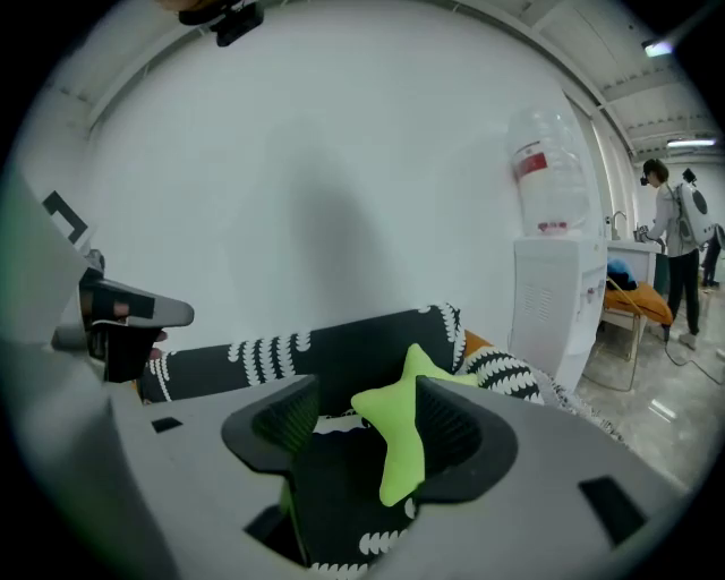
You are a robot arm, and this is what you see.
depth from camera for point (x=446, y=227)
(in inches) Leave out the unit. 21.1
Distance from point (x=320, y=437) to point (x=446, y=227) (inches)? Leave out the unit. 31.4
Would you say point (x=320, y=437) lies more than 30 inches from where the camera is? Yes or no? No
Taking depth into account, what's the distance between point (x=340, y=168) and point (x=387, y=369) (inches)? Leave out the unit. 25.4
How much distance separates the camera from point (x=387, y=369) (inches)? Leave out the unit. 19.8
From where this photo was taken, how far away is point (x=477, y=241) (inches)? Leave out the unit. 22.0
